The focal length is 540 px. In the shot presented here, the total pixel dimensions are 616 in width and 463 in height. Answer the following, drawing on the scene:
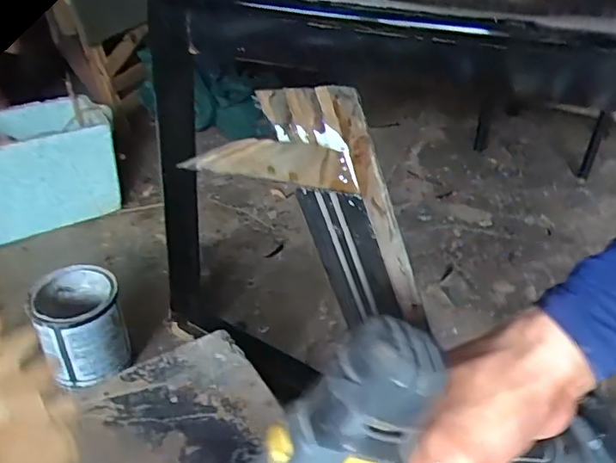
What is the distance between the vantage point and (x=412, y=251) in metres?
1.482

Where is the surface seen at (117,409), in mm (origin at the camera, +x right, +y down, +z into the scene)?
(-194, 181, 551)

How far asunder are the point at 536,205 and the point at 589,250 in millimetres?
238

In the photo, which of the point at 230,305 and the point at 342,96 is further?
the point at 230,305

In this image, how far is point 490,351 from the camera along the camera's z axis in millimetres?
270

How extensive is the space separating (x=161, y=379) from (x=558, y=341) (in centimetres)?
43.9

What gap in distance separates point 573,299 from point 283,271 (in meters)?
1.155

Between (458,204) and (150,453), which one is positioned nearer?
(150,453)

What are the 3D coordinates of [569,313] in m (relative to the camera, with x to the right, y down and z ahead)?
(0.126, 0.040, 0.261)

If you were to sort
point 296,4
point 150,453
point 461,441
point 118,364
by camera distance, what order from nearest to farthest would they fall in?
1. point 461,441
2. point 150,453
3. point 296,4
4. point 118,364

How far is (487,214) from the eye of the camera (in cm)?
161.2

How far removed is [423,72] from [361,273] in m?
0.798

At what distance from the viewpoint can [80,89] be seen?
2.241 m

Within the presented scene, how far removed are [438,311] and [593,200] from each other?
2.472ft

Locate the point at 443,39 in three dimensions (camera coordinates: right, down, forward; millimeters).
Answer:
(177, -250, 704)

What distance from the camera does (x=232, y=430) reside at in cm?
53.1

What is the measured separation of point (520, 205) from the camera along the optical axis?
1.647 meters

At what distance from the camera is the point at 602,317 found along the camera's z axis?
25.8 centimetres

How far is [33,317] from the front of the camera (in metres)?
1.010

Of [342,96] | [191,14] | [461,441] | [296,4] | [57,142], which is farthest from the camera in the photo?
[57,142]

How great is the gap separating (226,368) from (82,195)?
3.755 feet

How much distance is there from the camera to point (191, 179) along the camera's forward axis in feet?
3.727
